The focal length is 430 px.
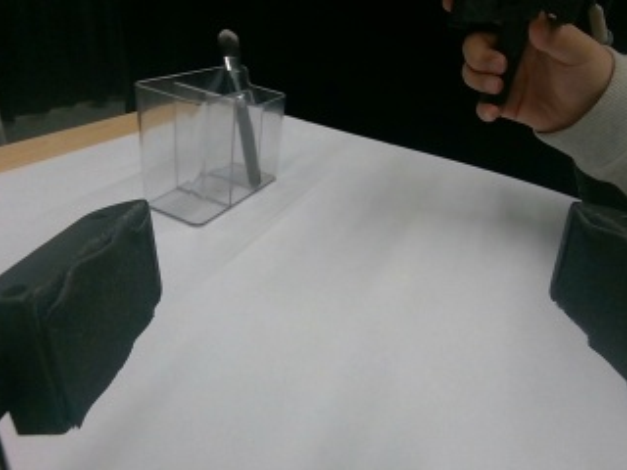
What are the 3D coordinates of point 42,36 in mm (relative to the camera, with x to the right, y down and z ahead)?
(-1444, -1060, 2289)

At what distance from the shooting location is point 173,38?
117.0cm

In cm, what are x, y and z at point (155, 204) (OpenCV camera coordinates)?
(-13.1, -2.5, 35.8)

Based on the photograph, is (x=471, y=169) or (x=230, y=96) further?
(x=471, y=169)

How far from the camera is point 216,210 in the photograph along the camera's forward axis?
14.25 inches

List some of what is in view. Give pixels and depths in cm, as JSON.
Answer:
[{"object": "brush", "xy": [240, 110], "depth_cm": 33.7}, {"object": "organizer", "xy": [206, 143], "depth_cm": 31.6}]

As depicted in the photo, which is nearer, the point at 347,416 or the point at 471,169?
the point at 347,416

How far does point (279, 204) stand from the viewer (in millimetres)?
399

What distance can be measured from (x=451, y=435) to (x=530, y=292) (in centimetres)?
16.4

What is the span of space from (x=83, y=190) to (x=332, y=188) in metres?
0.232

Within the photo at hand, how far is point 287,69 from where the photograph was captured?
0.869 meters

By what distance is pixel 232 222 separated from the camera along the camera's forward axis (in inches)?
14.19

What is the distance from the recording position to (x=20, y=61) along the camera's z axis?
224.4cm

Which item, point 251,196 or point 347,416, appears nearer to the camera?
point 347,416

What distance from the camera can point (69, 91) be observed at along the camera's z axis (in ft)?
8.294

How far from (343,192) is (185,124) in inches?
7.25

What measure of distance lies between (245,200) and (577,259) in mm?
338

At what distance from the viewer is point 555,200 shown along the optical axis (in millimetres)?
508
